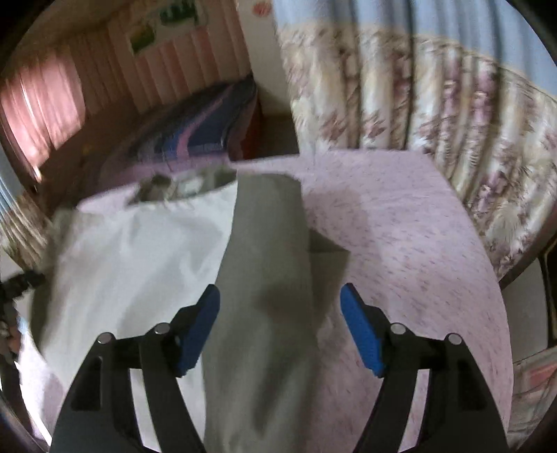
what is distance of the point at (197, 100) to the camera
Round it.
Maybe 1.84 m.

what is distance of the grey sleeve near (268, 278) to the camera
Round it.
Maybe 0.17 m.

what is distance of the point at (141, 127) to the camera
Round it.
Maybe 1.76 m.

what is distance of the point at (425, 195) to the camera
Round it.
Maybe 0.26 m.

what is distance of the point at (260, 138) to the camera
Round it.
Maybe 1.98 m.

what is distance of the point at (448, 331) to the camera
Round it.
Maybe 0.14 m.

